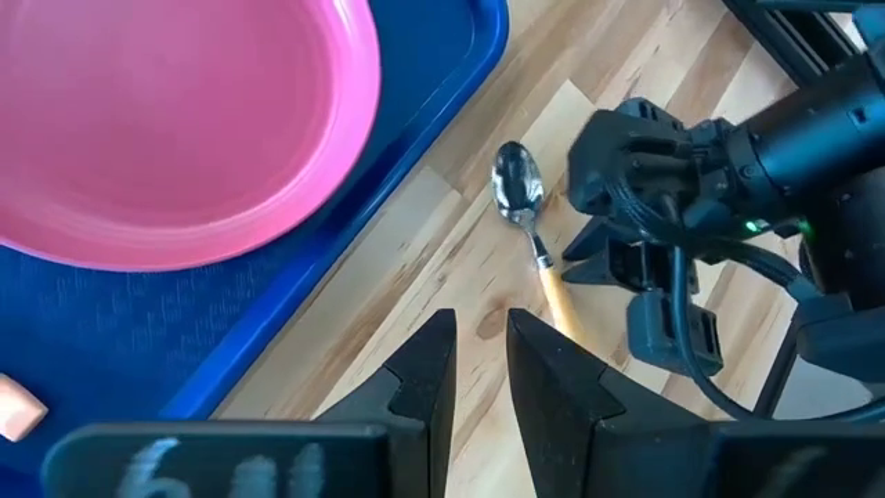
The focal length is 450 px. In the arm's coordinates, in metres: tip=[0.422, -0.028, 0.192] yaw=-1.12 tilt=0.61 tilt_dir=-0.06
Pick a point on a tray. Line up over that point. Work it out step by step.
Tray: at (130, 346)
Spot straight below the gripper: (363, 331)
Offset right in the picture ≈ -0.133 m
Offset up in the picture ≈ -0.009 m
Picture right, in the arm's axes = (cos(yaw), sin(yaw)) = (cos(-1.12), sin(-1.12)) = (0.436, -0.900)
Picture up, in the arm's axes = (-sin(yaw), cos(yaw)) = (0.900, 0.436)
Move = offset right × picture right + offset up × picture up = -0.133 × (0.436, -0.900) + (-0.009) × (0.900, 0.436) = (-0.066, 0.116) m
Target = tip + move = (0.422, -0.028) + (-0.066, 0.116) = (0.356, 0.088) m
Distance to move = √((-0.066)² + 0.116²) = 0.133 m
Lined up to begin with (within 0.02 m)? 0.133 ≥ 0.02, so no
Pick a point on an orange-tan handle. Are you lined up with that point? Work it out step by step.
Orange-tan handle: at (560, 303)
Spot straight below the gripper: (363, 331)
Offset right in the picture ≈ 0.148 m
Offset up in the picture ≈ 0.019 m
Picture right, in the arm's axes = (cos(yaw), sin(yaw)) = (cos(-1.12), sin(-1.12)) = (0.436, -0.900)
Picture up, in the arm's axes = (-sin(yaw), cos(yaw)) = (0.900, 0.436)
Move = offset right × picture right + offset up × picture up = 0.148 × (0.436, -0.900) + 0.019 × (0.900, 0.436) = (0.082, -0.125) m
Target = tip + move = (0.422, -0.028) + (0.082, -0.125) = (0.504, -0.153) m
Distance to move = √(0.082² + (-0.125)²) = 0.149 m
Lined up (within 0.02 m)? 0.149 ≥ 0.02, so no
